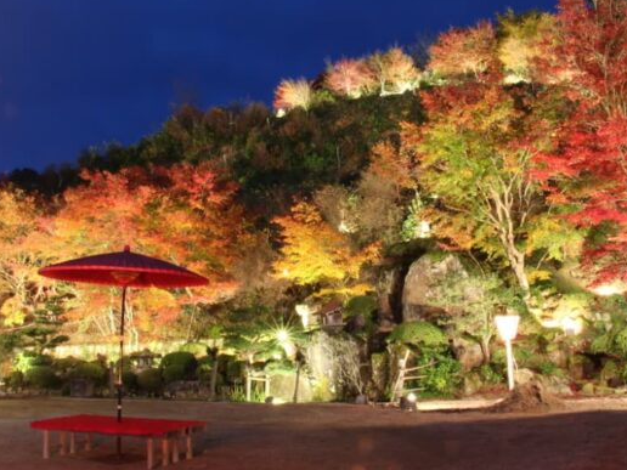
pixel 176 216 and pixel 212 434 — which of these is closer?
pixel 212 434

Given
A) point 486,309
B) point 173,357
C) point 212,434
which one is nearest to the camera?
point 212,434

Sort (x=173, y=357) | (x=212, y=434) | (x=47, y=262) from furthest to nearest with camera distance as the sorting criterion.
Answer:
1. (x=47, y=262)
2. (x=173, y=357)
3. (x=212, y=434)

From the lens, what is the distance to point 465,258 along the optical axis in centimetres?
1761

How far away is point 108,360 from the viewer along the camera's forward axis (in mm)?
18640

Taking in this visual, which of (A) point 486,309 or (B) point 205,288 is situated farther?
(B) point 205,288

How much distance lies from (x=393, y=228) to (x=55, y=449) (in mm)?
14773

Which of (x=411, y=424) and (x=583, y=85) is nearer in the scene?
(x=411, y=424)

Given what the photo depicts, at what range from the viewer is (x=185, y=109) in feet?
139

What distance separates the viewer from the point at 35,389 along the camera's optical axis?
1775cm

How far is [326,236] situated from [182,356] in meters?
4.92

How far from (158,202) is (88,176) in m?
2.89

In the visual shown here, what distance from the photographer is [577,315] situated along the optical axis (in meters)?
14.9

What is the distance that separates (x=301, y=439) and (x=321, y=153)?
27.8m

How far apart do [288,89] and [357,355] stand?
89.4 ft

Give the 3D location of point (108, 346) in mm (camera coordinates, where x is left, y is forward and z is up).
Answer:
(5756, 19287, -3145)

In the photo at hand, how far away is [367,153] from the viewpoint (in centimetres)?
3283

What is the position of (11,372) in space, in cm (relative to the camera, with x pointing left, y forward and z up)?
(820, 1875, -373)

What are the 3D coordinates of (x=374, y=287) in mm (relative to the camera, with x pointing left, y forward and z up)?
(-1708, 18709, -1449)

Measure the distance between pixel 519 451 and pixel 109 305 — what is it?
13602mm

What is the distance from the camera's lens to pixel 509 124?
15.8 m

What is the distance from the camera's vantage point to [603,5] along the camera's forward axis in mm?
16569

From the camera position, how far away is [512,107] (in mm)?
15369
